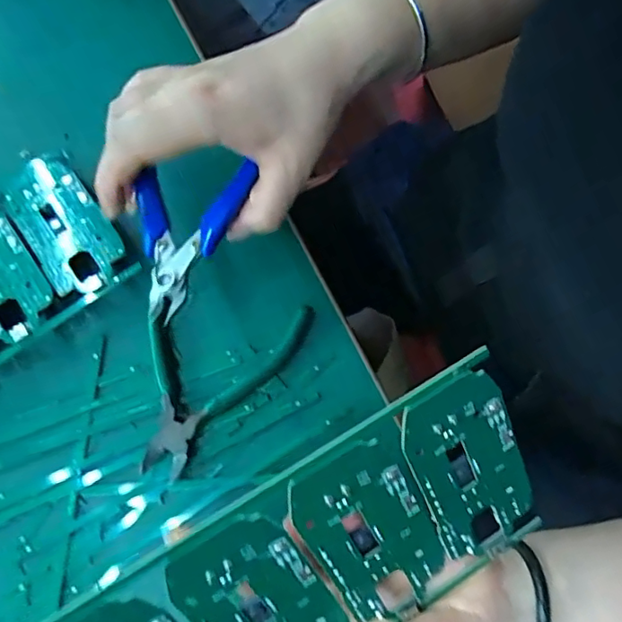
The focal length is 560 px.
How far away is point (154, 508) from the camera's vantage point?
1.032 feet

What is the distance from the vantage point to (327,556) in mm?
208

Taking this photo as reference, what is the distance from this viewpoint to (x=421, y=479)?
0.695ft

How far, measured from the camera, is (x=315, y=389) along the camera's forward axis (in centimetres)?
33.0

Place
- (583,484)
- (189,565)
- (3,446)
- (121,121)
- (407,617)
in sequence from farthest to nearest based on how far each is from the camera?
(583,484), (3,446), (121,121), (407,617), (189,565)

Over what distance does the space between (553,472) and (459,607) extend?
24.7 centimetres

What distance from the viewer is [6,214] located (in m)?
0.366

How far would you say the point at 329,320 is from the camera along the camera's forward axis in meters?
0.346

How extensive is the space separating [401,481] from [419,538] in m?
0.034

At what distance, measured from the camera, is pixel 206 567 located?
19.3 cm

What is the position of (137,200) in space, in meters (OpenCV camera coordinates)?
(-0.092, -0.059, 0.318)

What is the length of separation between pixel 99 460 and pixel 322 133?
21.9 cm

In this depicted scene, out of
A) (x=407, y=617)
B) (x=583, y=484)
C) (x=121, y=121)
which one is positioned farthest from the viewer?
(x=583, y=484)

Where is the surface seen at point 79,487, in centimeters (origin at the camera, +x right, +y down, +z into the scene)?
(-12.8, 10.0, 31.9)

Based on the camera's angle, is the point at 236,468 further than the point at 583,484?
No

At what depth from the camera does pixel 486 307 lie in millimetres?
394

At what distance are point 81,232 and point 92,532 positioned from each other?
173 millimetres

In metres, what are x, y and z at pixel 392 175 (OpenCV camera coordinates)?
(0.087, -0.139, 0.582)

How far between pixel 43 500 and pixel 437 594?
0.220 metres

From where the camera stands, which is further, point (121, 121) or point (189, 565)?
point (121, 121)

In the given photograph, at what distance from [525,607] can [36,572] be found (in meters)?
0.255

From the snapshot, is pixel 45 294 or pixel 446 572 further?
pixel 45 294

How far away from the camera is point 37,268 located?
34.8cm
